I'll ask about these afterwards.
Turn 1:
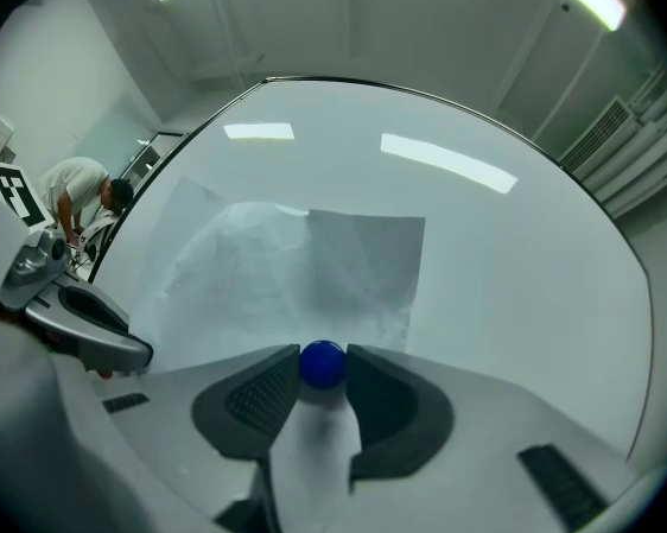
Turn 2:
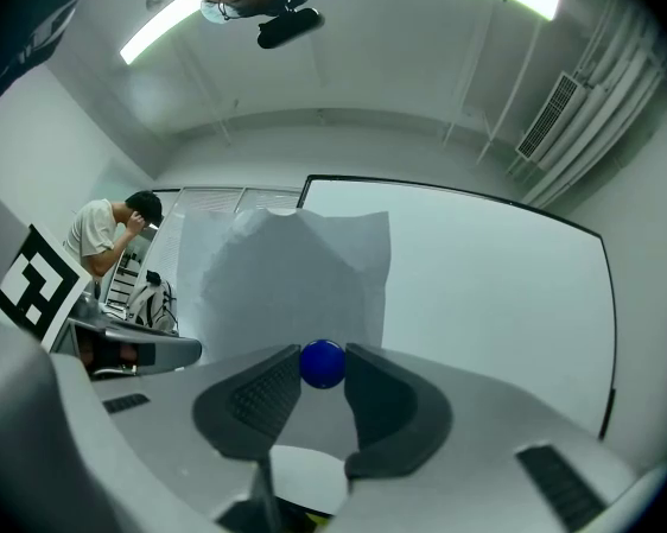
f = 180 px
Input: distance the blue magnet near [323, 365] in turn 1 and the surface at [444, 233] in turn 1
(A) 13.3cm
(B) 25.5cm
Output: A
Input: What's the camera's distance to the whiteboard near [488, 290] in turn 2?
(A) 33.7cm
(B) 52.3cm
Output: A
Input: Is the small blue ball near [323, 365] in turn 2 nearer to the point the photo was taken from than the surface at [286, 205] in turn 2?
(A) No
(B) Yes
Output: B
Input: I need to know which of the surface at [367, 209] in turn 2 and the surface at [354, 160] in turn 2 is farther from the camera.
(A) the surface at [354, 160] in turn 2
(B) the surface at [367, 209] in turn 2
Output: A
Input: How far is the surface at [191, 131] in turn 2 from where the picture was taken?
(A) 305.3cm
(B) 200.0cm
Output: B
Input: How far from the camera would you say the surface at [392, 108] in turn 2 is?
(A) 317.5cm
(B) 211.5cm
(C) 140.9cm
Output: C
